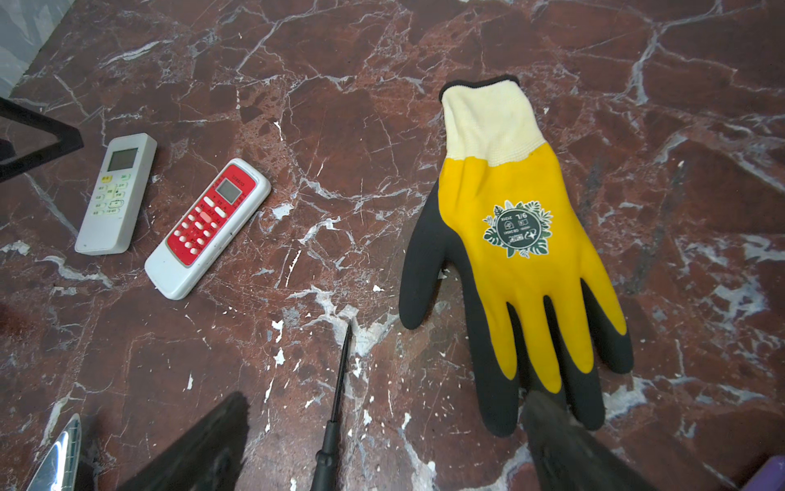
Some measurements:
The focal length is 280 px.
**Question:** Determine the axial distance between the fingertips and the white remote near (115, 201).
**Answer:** 22.2 cm ahead.

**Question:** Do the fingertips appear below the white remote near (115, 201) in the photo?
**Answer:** Yes.

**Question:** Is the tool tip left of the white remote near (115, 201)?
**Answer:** No

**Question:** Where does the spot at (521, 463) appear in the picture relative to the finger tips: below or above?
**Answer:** In the picture, the spot at (521, 463) is below the finger tips.

